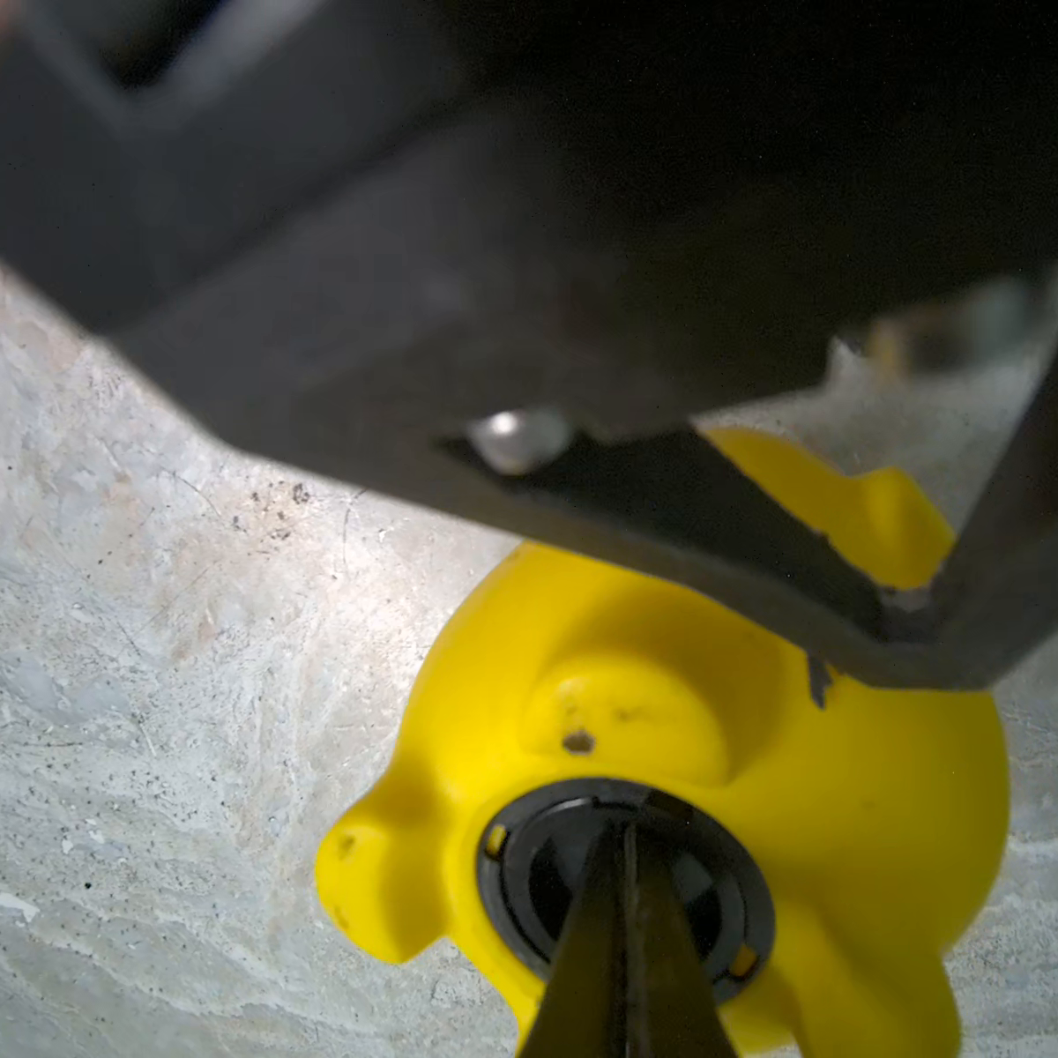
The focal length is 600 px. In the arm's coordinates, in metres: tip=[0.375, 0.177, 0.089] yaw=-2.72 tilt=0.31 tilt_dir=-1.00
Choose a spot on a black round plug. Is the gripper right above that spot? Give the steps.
Black round plug: pixel (715, 880)
Going straight down, the gripper lands at: (632, 647)
Error right in the picture ≈ 0.014 m
Error up in the picture ≈ 0.005 m, after correcting for the viewing angle (in raw pixels, the point is below the landing spot)
Picture right, in the arm's axes = (cos(yaw), sin(yaw)) = (cos(-2.72), sin(-2.72)) = (-0.912, -0.409)
Picture up, in the arm's axes = (-sin(yaw), cos(yaw)) = (0.409, -0.912)
Move = error right × picture right + error up × picture up = 0.014 × (-0.912, -0.409) + 0.005 × (0.409, -0.912) = (-0.011, -0.010) m
Target = tip + move = (0.375, 0.177) + (-0.011, -0.010) = (0.364, 0.167) m
Length of the move = √((-0.011)² + (-0.010)²) = 0.015 m
Lined up (within 0.02 m)? 0.015 < 0.02, so yes
